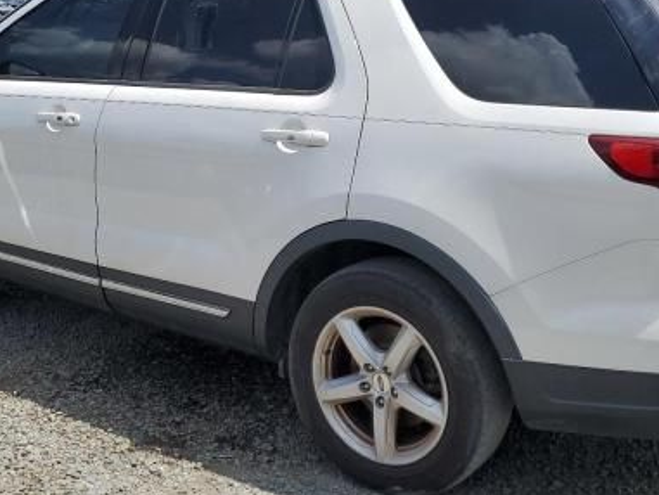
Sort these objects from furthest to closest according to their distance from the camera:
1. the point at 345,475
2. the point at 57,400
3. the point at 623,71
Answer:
the point at 57,400, the point at 345,475, the point at 623,71

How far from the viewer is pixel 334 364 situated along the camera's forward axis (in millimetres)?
3296

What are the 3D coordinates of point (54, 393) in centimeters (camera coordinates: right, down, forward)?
(-118, 62, 404)

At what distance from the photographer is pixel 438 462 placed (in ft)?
9.95

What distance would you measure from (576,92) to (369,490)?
1536mm

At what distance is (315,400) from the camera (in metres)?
3.29

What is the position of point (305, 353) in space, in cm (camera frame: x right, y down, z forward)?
(-8, 37, 327)

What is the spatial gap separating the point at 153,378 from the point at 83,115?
121 centimetres

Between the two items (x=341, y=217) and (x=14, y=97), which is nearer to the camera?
(x=341, y=217)

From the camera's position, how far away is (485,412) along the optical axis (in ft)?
9.57

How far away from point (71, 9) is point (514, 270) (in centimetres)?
244

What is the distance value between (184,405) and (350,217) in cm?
135

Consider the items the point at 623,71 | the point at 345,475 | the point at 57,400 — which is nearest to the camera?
the point at 623,71

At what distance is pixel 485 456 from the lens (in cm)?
301

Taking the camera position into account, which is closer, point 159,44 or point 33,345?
point 159,44

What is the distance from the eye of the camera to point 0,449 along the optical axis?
3.57 m

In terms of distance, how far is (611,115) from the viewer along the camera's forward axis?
2596 mm

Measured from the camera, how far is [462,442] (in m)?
2.96

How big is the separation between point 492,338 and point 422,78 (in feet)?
2.79

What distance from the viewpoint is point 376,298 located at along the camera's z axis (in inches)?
119

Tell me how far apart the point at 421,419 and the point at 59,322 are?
245 cm

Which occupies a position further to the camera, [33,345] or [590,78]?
[33,345]

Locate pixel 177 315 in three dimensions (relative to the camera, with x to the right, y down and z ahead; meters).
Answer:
(-0.60, 0.27, 3.69)
